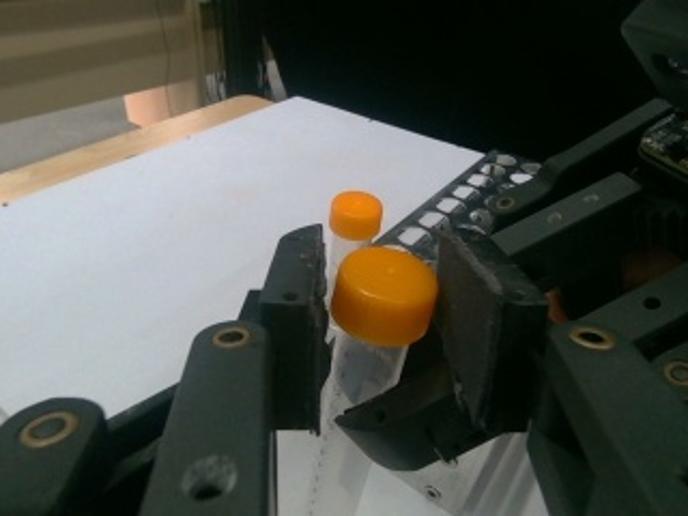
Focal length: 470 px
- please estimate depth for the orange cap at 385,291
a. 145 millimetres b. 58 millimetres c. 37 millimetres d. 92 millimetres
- d. 92 millimetres
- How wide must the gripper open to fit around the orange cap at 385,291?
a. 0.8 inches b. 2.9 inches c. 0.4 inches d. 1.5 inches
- a. 0.8 inches
